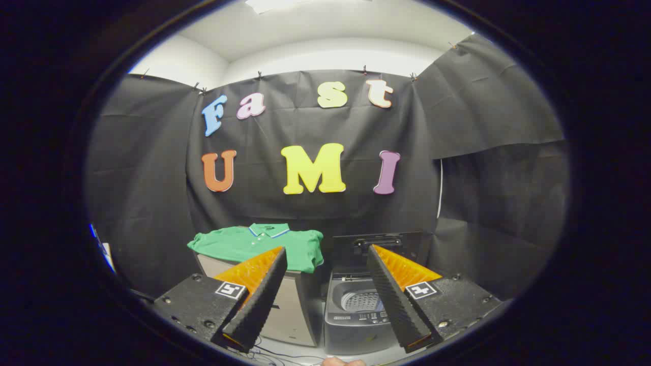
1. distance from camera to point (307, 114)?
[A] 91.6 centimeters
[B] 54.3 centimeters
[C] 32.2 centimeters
A
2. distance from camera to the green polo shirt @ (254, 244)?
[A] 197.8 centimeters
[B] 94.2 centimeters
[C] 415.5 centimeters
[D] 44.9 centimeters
D
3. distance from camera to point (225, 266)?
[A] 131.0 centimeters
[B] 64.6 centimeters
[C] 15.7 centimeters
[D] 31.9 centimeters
D
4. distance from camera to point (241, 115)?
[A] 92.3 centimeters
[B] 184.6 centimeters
A
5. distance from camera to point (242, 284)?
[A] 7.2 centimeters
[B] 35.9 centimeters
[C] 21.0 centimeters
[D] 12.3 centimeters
A
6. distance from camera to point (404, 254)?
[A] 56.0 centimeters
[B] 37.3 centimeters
A
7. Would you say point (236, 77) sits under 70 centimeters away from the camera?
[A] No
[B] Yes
A
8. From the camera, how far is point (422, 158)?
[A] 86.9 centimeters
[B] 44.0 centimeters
A
